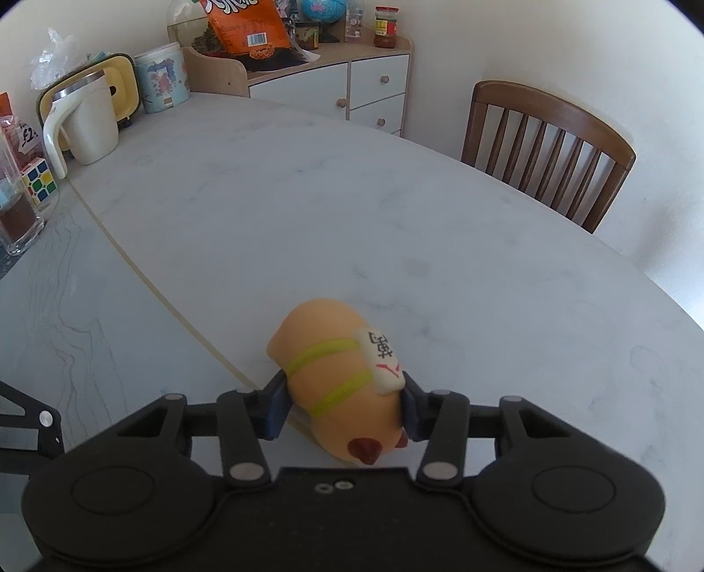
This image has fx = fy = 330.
Stretching a string straight from the camera to each, which of the yellow squishy toy animal or the white jug needs more string? -> The white jug
Would a camera move just long enough to touch the white jug be too short to touch the yellow squishy toy animal? -> No
If this photo were rotated a quarter turn clockwise, would the yellow squishy toy animal end up above or below the white jug? -> Below
For someone behind the camera facing the same way, is the white jug on their left-hand side? -> Yes
If the photo were read like a map with north at the top, which of the white jug or the yellow squishy toy animal would be further north? -> The white jug
